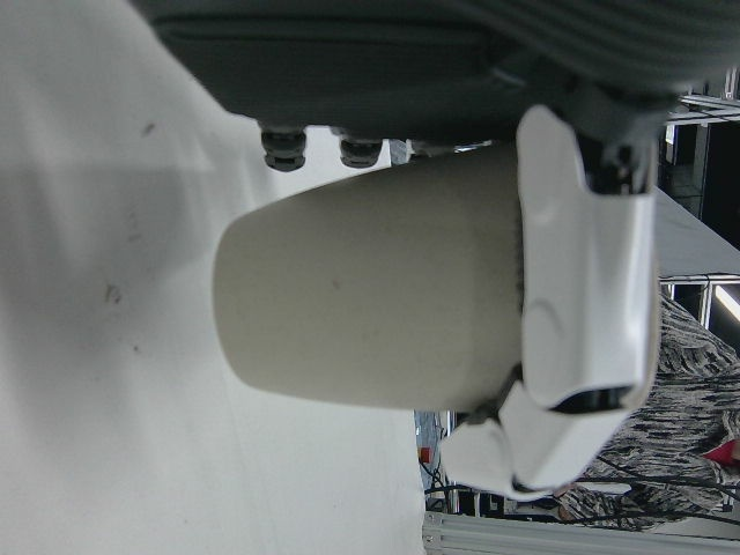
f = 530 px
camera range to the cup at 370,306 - 4.3in
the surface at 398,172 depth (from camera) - 4.7in
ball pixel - ball not visible
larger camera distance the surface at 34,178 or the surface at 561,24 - the surface at 34,178
